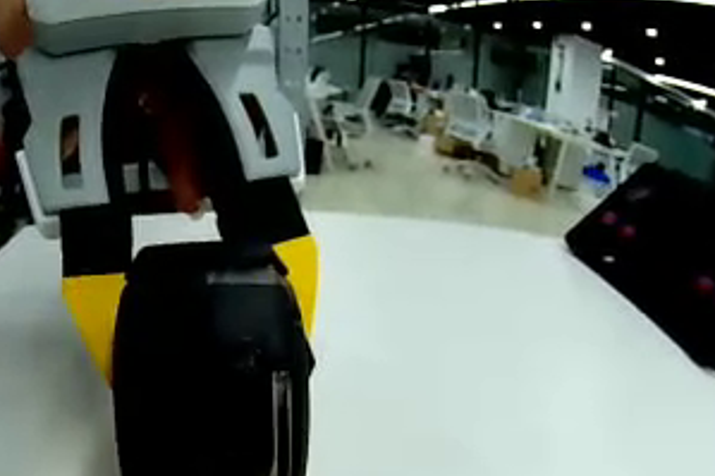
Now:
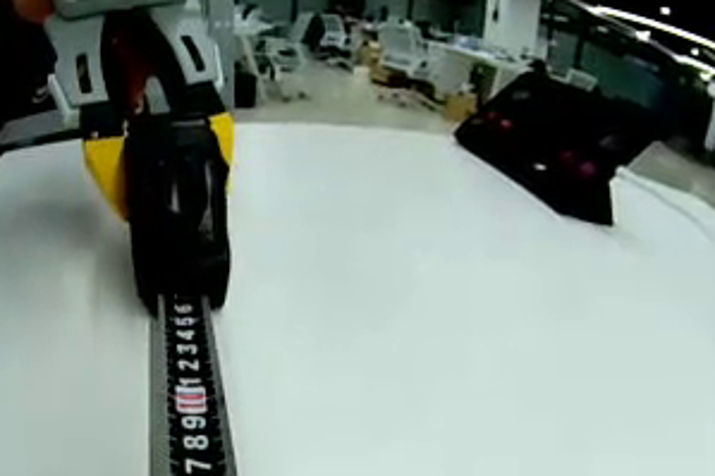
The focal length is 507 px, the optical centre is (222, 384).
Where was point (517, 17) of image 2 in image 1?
[579, 87]
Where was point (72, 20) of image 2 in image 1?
[60, 57]
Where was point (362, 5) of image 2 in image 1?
[428, 72]
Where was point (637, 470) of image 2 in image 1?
out of view
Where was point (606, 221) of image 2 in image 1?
out of view
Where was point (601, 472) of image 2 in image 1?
out of view
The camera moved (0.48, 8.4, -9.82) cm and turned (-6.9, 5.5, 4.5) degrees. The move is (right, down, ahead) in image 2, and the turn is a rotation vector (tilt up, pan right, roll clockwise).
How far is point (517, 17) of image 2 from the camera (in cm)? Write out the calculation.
In image 1: (579, 87)
Lens distortion: too large to triangulate
Depth by eye ≈ 351.8 cm
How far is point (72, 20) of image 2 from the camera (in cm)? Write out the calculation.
In image 1: (60, 57)
Lens distortion: too large to triangulate
Depth by eye ≈ 23.2 cm
